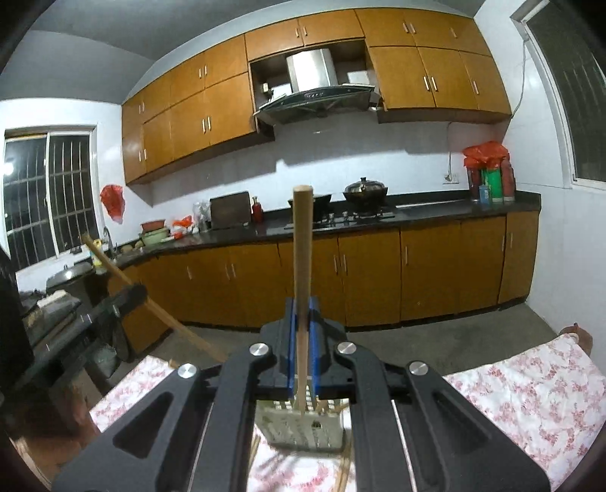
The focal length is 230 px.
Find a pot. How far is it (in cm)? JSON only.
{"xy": [367, 195], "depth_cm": 143.3}
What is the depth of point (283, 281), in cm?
152.1
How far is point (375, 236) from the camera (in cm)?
131.9
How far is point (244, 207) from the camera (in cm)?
200.0
